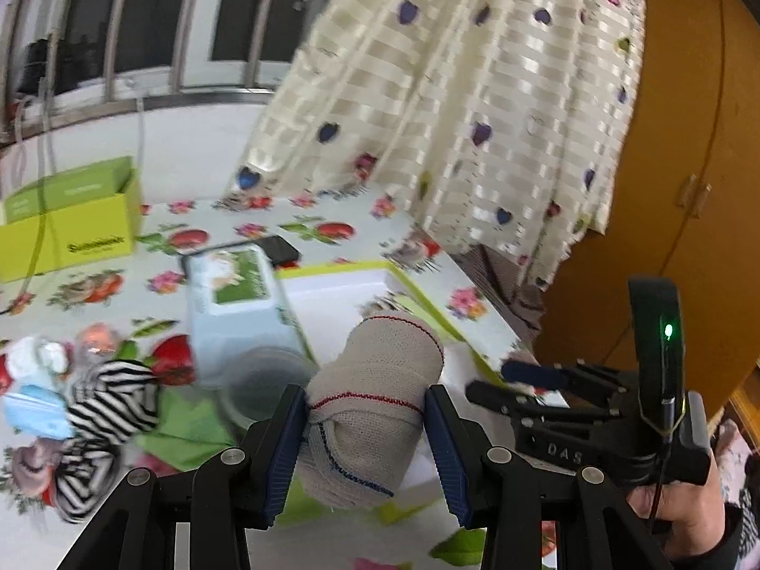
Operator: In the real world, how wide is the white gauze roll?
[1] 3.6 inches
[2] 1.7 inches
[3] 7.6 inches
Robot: [2]
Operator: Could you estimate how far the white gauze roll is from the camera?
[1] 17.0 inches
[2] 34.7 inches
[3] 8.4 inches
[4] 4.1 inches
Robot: [4]
